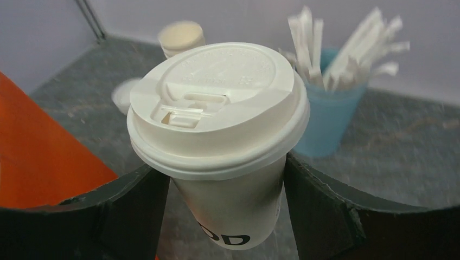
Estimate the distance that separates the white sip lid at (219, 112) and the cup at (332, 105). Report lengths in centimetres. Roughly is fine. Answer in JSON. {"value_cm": 28}
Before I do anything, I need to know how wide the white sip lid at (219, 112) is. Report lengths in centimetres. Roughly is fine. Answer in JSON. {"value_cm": 8}
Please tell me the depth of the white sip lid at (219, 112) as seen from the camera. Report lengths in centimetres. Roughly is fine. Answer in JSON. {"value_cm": 9}
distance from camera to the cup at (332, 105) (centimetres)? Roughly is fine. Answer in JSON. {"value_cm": 33}
